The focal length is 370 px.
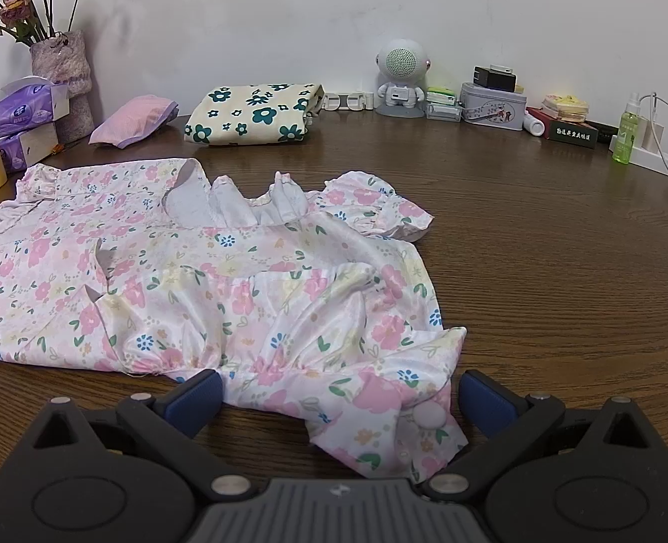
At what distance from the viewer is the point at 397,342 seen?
168 mm

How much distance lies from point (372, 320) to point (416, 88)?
0.518 meters

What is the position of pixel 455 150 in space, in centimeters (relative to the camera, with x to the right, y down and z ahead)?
(14.7, -14.9, 42.3)

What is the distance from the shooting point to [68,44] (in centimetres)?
49.5

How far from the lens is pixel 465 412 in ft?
0.409

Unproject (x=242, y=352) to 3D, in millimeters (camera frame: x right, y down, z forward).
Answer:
(-43, 38, 168)

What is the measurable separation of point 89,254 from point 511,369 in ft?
0.882

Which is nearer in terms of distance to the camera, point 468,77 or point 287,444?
point 287,444

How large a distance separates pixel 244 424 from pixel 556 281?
20.6 centimetres

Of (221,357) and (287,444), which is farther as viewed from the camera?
(221,357)

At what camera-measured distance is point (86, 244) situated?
0.224 meters

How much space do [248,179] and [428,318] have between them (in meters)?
0.242

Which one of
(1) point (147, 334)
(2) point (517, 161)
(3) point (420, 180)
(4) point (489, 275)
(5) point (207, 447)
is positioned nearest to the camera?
(5) point (207, 447)

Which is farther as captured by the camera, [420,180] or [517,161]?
[517,161]

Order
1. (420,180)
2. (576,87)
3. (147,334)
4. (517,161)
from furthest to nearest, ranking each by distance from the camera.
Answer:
1. (576,87)
2. (517,161)
3. (420,180)
4. (147,334)

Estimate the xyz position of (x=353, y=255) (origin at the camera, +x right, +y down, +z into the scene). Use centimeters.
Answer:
(1.1, -0.9, 20.3)

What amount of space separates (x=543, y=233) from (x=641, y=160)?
44.4 centimetres

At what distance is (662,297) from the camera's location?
0.649 ft

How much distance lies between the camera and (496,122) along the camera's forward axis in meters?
0.543

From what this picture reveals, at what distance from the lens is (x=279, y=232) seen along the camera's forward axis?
9.36 inches

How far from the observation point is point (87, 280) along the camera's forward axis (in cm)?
21.2

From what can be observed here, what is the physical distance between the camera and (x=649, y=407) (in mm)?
131

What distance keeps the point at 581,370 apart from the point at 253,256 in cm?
20.2
